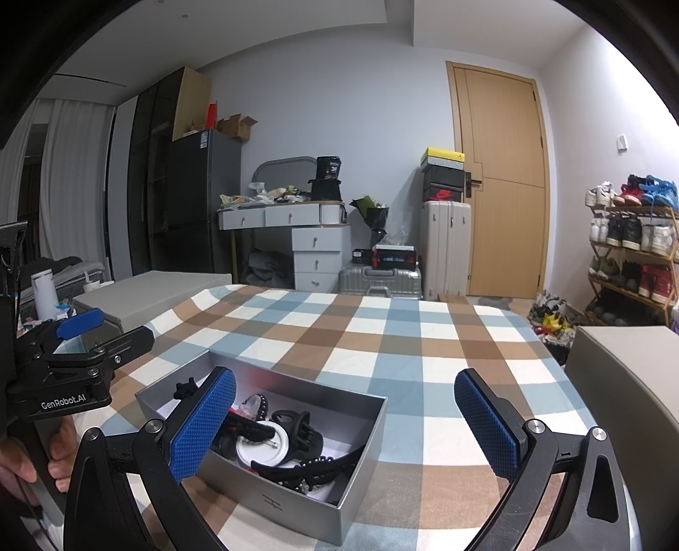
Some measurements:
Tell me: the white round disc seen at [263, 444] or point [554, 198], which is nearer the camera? The white round disc seen at [263, 444] is closer.
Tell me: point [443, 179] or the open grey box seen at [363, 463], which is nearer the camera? The open grey box seen at [363, 463] is closer.
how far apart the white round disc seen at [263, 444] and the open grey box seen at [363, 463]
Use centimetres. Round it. About 9 cm.
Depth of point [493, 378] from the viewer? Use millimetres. It's roughly 284 mm from the lens.
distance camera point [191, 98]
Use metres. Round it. 1.67 m, roughly.
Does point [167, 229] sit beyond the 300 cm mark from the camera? no
